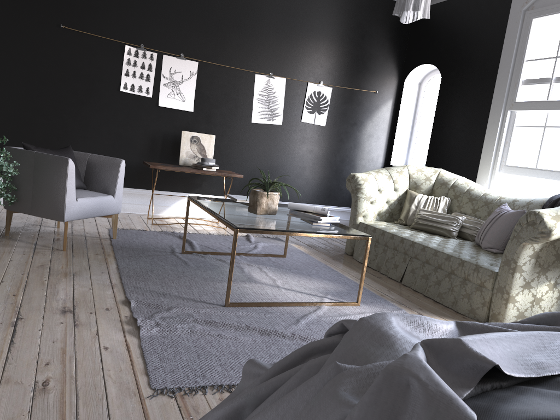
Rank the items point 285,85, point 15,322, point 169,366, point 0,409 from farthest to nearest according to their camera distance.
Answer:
1. point 285,85
2. point 15,322
3. point 169,366
4. point 0,409

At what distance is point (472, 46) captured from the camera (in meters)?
6.32

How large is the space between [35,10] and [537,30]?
5647 mm

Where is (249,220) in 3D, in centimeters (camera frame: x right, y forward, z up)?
(-23, 361, 0)

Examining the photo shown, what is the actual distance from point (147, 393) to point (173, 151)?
4727mm

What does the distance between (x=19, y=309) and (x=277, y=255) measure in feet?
8.66

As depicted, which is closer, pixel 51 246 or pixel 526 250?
pixel 526 250

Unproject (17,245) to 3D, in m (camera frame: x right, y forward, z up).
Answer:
(-2.24, 4.13, -0.22)

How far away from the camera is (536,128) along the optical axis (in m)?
5.34

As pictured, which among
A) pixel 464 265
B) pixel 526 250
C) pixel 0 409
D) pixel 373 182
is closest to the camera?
pixel 0 409

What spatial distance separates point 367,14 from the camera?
7189 millimetres

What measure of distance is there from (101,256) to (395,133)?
5.15 m

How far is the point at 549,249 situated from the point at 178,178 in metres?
4.55

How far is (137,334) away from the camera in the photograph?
2.70 meters

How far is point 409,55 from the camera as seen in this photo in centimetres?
748

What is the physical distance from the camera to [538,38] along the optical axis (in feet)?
17.5

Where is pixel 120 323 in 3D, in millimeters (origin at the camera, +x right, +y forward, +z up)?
(-927, 2820, -604)

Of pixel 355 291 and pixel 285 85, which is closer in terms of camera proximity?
pixel 355 291

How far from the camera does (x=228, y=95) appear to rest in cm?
660

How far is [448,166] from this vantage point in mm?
6575

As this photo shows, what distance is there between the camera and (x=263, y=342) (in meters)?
2.82

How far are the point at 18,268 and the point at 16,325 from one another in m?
1.08
